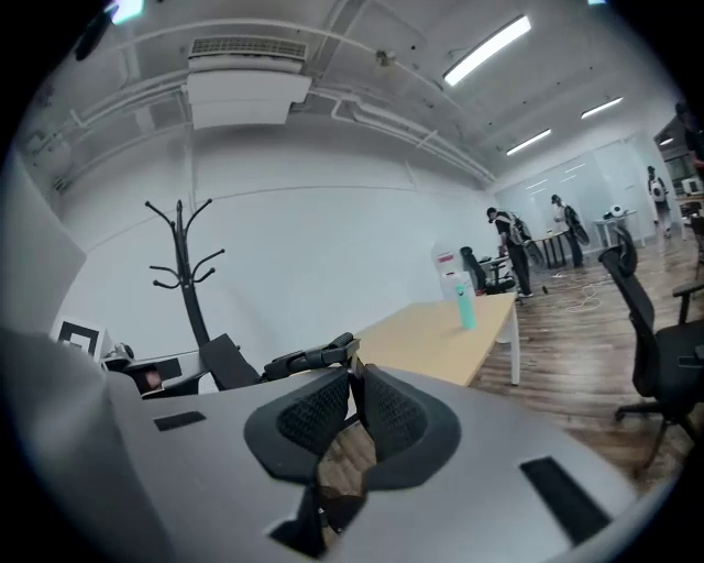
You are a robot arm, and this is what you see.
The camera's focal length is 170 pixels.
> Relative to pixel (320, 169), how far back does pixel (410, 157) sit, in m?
1.28 m.
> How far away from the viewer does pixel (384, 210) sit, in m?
Its depth is about 2.17 m.
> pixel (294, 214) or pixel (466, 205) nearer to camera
Pixel (294, 214) sits closer.
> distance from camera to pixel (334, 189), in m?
Pixel (334, 189) sits about 1.84 m away.
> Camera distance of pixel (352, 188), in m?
1.98 m from the camera.
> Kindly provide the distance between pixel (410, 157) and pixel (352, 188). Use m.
Looks like 2.28 m.
